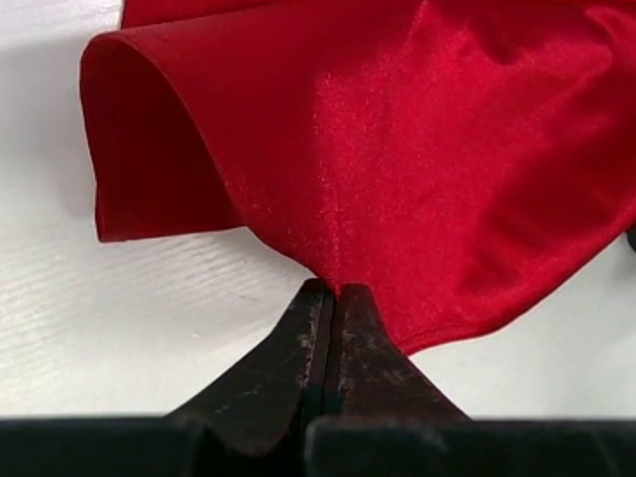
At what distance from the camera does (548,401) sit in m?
0.371

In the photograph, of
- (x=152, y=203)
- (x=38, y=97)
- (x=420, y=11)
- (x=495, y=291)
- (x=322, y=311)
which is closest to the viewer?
(x=322, y=311)

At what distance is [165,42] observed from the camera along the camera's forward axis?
0.199 meters

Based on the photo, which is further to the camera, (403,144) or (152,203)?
(403,144)

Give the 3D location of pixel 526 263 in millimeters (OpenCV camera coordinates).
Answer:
(93, 11, 295)

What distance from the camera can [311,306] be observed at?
124 millimetres

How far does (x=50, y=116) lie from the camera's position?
0.214 meters

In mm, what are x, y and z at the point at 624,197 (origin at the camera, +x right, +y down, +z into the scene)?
(142, -19, 303)

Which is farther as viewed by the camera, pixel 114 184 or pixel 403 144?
pixel 403 144

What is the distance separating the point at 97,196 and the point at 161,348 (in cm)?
6.4

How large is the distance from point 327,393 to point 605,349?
343 millimetres

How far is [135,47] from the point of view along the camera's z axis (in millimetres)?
194

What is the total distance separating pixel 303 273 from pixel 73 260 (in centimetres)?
8.7

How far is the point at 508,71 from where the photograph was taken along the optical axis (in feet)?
0.902

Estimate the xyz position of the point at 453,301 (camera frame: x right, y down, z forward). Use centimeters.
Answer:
(5.9, 2.7, 28.9)

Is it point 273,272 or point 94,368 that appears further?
point 273,272

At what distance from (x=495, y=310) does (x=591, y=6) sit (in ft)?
0.477

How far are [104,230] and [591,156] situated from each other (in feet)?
0.706

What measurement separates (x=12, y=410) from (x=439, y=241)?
0.555 feet

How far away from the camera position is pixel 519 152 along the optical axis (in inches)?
11.40

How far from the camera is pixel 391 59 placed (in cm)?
25.2

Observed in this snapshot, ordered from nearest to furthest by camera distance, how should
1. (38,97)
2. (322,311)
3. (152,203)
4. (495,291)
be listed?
(322,311) < (38,97) < (152,203) < (495,291)

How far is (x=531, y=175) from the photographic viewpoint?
0.966 ft
